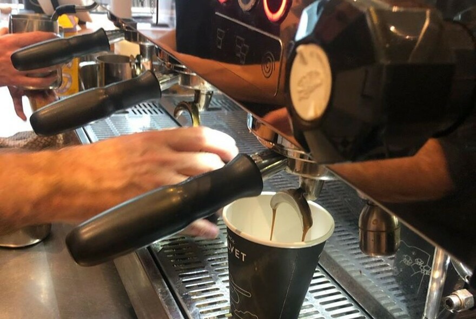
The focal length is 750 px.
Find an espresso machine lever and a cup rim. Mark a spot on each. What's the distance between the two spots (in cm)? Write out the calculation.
Espresso machine lever: at (170, 208), depth ~ 50.4 cm
Cup rim: at (282, 244), depth ~ 59.3 cm
Offset across the image ~ 8.7 cm
Depth offset = 59.3 - 50.4 = 8.9 cm
Straight-line distance = sqrt(offset across the image**2 + depth offset**2) = sqrt(8.7**2 + 8.9**2) = 12.4 cm
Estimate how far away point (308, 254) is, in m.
0.604
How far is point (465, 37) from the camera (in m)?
0.357
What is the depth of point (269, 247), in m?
0.594
